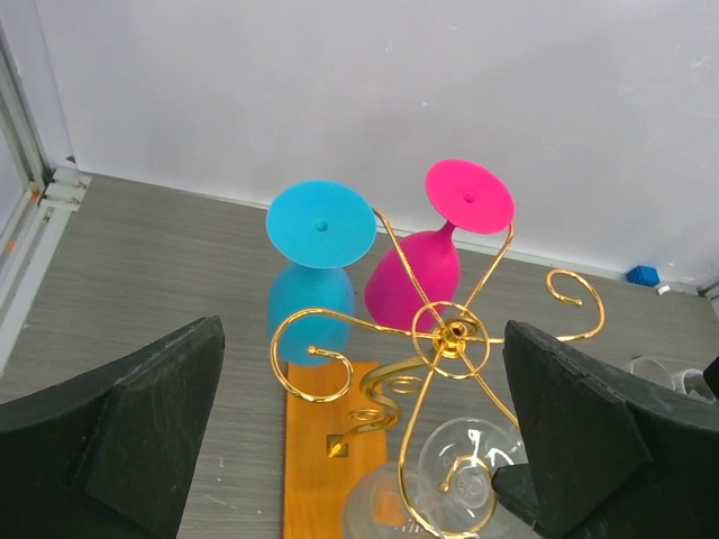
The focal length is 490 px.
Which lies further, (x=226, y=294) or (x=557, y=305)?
(x=557, y=305)

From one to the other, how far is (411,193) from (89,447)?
68.8 centimetres

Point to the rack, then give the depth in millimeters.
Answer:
(451,335), 314 millimeters

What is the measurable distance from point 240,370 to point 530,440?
1.691 feet

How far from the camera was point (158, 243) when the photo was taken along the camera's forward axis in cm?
66.1

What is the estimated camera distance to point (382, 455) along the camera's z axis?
570mm

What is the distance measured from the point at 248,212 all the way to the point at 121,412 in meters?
0.66

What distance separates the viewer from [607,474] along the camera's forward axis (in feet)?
0.28

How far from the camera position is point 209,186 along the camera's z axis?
731 mm

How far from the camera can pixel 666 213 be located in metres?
0.77

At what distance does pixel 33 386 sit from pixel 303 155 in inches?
16.79

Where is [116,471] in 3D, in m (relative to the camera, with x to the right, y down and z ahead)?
(-0.044, 0.037, 0.088)

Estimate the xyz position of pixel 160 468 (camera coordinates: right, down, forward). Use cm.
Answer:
(-4.4, 4.4, 10.6)

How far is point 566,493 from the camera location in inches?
4.04

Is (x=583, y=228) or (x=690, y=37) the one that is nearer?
(x=690, y=37)

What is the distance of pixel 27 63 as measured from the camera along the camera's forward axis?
56.3 centimetres

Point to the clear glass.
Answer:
(467, 460)

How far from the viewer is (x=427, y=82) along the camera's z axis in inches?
22.89

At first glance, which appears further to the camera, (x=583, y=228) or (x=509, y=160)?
(x=583, y=228)
